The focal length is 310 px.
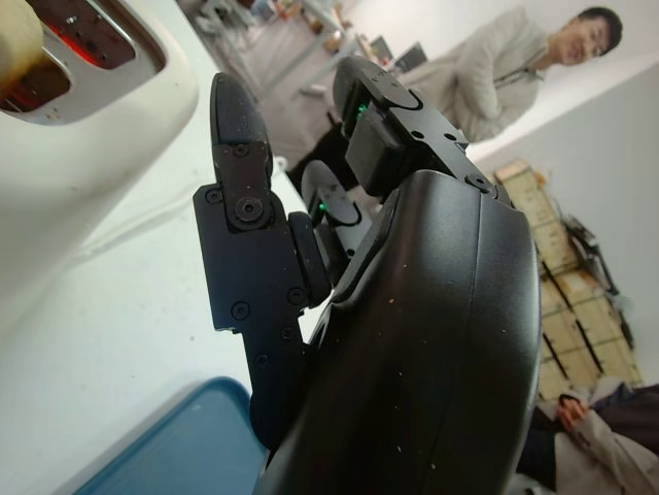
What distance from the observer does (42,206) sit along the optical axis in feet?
0.248

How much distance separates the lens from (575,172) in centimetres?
247.0

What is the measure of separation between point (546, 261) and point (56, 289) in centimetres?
306.0

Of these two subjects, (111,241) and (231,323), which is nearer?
(231,323)

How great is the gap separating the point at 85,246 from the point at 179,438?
0.488 feet

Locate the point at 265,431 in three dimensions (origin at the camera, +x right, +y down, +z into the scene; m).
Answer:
(-0.011, 0.039, 0.064)

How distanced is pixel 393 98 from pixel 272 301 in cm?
7.6

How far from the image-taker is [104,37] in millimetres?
124

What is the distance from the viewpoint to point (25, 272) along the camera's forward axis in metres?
0.108

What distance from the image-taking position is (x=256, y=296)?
7.1 cm

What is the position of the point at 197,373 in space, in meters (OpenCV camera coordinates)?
(-0.097, 0.105, 0.246)

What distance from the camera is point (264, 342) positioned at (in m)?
0.068

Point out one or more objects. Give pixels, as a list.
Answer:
- light jacket (494, 77)

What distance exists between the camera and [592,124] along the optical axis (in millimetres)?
2406

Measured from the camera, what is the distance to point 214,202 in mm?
78

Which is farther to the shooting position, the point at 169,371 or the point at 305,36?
the point at 305,36

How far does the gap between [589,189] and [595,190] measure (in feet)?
0.138

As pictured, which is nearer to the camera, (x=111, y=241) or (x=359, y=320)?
(x=359, y=320)
